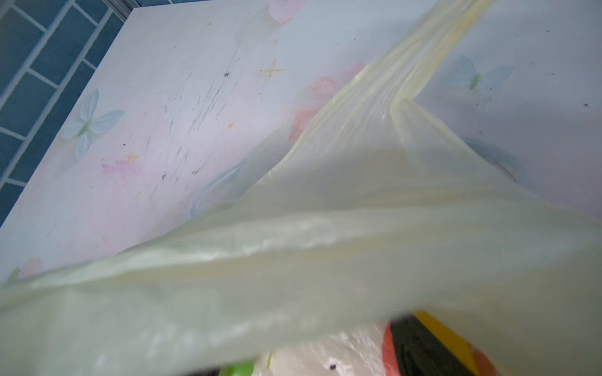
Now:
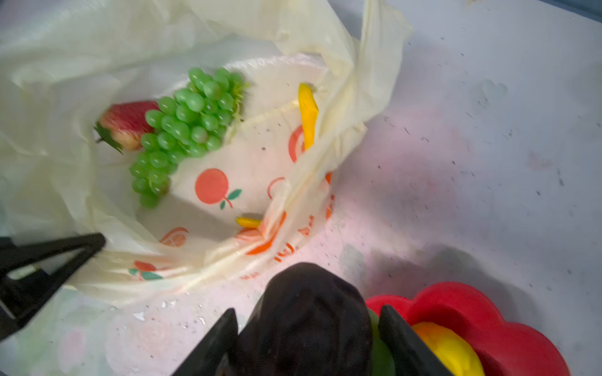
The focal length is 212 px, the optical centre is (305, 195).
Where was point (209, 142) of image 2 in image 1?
out of view
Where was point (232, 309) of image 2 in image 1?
moved
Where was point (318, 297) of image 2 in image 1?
moved
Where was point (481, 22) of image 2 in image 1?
out of view
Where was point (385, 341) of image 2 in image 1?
on the gripper
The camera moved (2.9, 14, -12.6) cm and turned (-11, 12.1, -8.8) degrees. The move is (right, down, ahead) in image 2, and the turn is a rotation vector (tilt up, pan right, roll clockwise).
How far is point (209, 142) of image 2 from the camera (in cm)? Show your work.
In image 1: out of view, so can't triangulate
Depth ~ 26.4 cm
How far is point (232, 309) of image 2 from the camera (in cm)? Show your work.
In image 1: it moved, so can't triangulate
Depth ~ 9.9 cm
